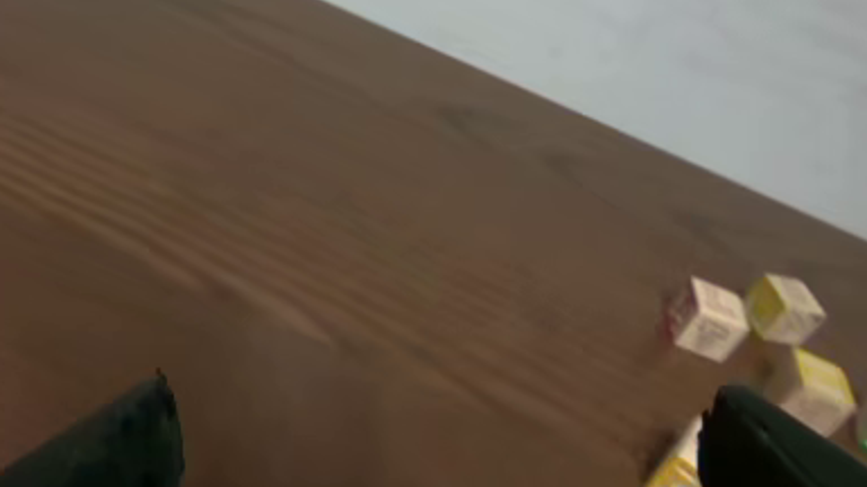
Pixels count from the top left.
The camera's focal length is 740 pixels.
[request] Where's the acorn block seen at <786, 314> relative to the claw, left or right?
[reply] right
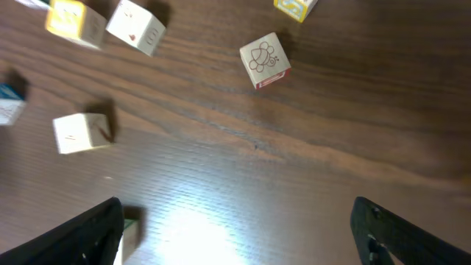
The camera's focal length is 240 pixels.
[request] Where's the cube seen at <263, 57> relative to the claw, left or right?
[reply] right
